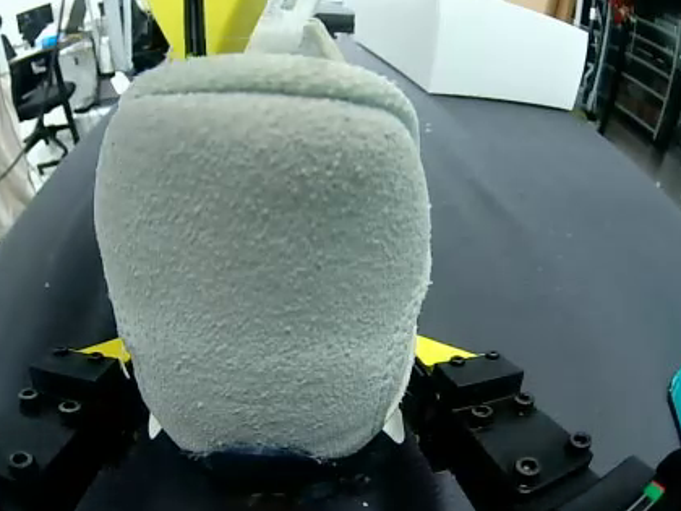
I want to know how far the surface at <446, 120> is from the camera.
0.334m
The surface at <344, 54> from the surface at <399, 13>, distance?
0.153m
Where along the depth axis is the surface at <399, 13>, counting from the camera?
0.410m
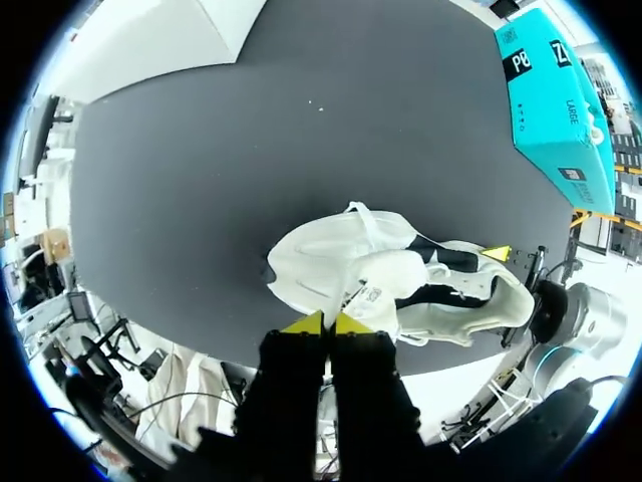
I want to know how far the surface at <196, 114> is from the camera.
0.181m
The surface at <395, 135> from the surface at <185, 124>, distance?
0.244m
Where along the depth axis is the surface at <316, 161>, counting from the camera?
0.205m
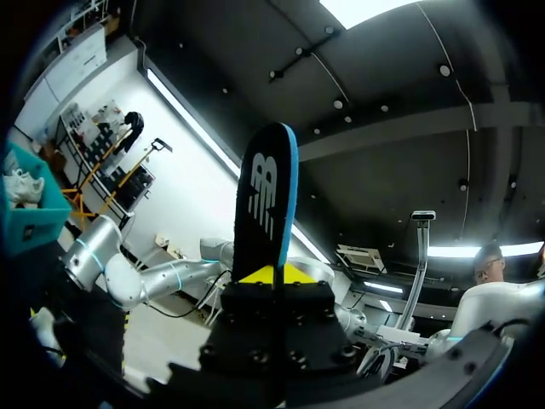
I want to know how far the surface at <150, 202> is from the camera.
2.427m
The surface at <354, 289> from the surface at <258, 121>, distance?
6.000m
Where along the depth axis is the surface at <189, 100>, counting from the camera?
2.537m
